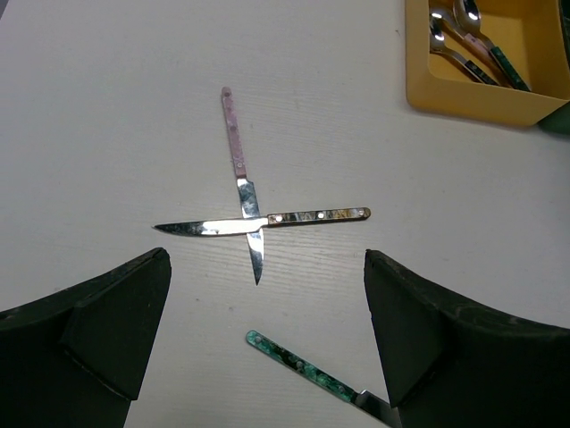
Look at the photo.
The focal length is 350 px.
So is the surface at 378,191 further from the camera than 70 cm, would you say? No.
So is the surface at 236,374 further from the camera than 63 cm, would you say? No.
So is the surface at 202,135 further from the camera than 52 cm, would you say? No.
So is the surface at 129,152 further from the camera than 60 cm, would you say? No.
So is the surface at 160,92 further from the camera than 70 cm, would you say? No.
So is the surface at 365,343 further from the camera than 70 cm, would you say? No.
